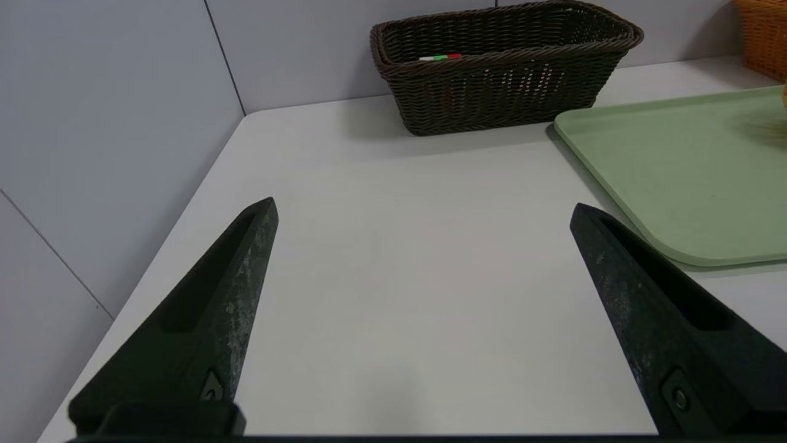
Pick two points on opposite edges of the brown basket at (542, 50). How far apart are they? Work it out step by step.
Real span ≈ 25.9 cm
Opposite edges: (386, 80), (627, 50)
Span in the image = √((627 - 386)² + (80 - 50)²) = 243 px
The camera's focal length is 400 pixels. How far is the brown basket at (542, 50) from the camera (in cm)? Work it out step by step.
Depth = focal length × real span / span in the image = 400 × 25.9 / 243 = 42.6 cm
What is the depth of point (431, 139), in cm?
49.4
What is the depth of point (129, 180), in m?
0.371
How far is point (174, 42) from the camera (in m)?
0.465
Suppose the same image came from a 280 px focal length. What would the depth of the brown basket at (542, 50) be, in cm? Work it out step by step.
Depth = focal length × real span / span in the image = 280 × 25.9 / 243 = 29.8 cm
